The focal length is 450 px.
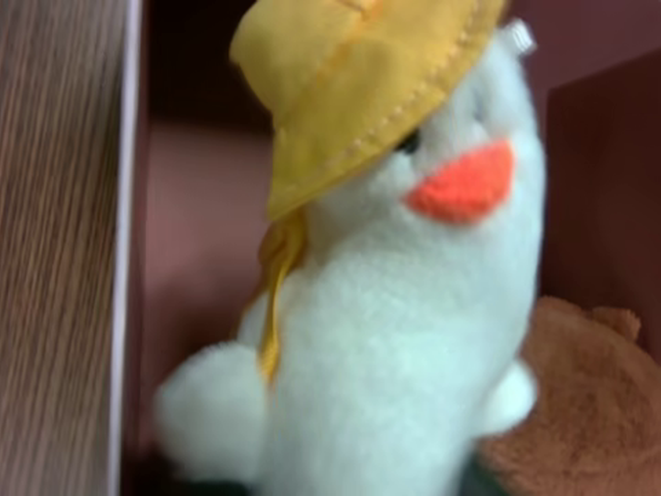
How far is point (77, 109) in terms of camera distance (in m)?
0.151

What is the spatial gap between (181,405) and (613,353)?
0.134m

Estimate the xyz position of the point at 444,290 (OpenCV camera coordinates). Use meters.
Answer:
(0.017, 0.006, 0.067)

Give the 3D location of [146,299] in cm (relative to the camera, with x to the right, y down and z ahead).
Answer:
(-6.3, 1.8, 15.9)

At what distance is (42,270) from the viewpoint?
148mm

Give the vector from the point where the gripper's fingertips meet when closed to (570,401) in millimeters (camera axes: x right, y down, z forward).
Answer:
(64, 10, 30)

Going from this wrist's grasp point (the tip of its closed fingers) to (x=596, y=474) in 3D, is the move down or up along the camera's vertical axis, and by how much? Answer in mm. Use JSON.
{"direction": "down", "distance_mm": 29}

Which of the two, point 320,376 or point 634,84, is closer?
point 320,376

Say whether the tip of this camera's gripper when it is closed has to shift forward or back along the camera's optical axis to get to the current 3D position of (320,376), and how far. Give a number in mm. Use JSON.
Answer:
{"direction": "back", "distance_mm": 30}

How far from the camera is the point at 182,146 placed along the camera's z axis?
162mm

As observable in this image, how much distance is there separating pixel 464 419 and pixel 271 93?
0.063 m

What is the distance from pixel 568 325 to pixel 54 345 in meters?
0.168

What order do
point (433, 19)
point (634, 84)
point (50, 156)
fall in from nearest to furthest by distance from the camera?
point (433, 19) < point (50, 156) < point (634, 84)

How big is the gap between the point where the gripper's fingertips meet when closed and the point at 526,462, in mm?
59

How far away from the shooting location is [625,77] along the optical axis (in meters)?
0.184

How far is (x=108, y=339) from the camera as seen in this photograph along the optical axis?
15.6cm

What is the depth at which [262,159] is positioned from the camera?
173mm

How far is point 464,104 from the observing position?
0.066m

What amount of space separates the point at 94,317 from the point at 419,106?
13.6 cm

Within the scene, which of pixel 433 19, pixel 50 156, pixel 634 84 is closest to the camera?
pixel 433 19

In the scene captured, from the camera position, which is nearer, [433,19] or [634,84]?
[433,19]

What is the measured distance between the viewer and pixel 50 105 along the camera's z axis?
0.148 meters

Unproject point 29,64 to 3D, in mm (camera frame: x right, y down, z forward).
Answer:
(-95, -58, 146)

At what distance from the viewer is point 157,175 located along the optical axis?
0.160 m

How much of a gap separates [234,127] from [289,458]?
13.2 cm

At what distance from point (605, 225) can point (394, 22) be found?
0.552ft

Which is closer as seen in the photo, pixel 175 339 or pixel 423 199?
pixel 423 199
